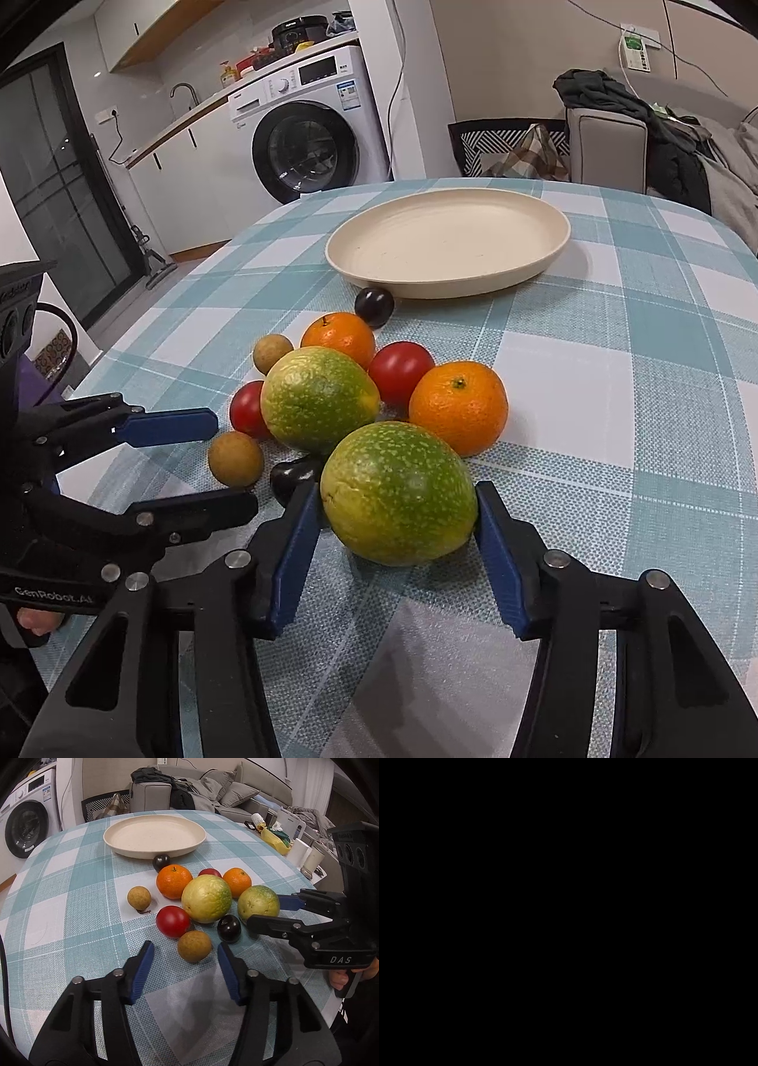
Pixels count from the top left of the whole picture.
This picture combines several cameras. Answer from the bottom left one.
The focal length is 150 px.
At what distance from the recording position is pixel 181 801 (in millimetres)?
977

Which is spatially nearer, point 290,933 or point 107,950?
point 290,933

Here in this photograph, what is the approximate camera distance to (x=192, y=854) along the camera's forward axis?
0.29 metres

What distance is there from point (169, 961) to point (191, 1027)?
0.07 m

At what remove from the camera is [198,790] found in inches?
43.29

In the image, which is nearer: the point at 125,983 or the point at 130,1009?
the point at 125,983

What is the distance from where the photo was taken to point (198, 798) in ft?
3.37

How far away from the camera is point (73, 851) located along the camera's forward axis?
261 mm

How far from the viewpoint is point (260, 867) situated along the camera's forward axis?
0.987ft

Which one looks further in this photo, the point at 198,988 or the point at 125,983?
the point at 198,988

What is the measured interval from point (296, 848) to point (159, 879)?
76.9cm

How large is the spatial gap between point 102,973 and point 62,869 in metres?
0.24

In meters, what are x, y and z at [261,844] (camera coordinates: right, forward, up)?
(0.259, 0.414, 0.211)

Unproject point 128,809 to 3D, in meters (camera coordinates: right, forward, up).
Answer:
(-0.688, 1.383, 1.177)

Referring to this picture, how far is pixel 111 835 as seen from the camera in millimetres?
278

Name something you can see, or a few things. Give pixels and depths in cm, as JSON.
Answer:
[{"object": "sofa", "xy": [237, 814], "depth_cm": 127.7}, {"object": "brown longan", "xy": [194, 946], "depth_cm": 12.7}, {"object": "empty cream plate", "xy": [154, 836], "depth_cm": 31.3}, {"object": "yellow bag", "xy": [275, 838], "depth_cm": 61.8}]

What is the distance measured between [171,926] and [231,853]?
0.26 metres

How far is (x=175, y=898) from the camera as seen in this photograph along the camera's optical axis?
0.640ft
